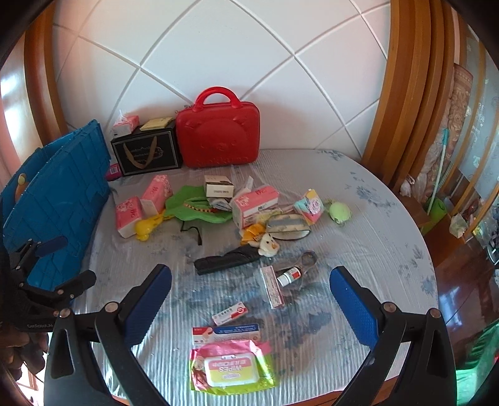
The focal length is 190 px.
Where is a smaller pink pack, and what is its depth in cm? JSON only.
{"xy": [128, 212], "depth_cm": 49.2}
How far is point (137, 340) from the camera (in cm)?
6.1
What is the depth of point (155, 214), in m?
0.51
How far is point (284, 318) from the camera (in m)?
0.36
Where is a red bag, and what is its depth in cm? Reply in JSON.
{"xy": [217, 134], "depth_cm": 60.5}
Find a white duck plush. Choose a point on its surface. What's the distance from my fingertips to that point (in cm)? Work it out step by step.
Where the fingertips would meet: pixel (251, 263), depth: about 12.9 cm
White duck plush: pixel (267, 245), depth: about 44.6 cm
Forward = object depth - fingertip depth = 44.6 - 12.9 = 31.7 cm
Right of the fingertips: about 4.2 cm
Down from the fingertips: about 4.6 cm
Straight-line distance = sqrt(forward^2 + right^2 + down^2) = sqrt(31.7^2 + 4.2^2 + 4.6^2) = 32.3 cm
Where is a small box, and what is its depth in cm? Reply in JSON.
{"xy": [158, 190], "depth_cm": 50.8}
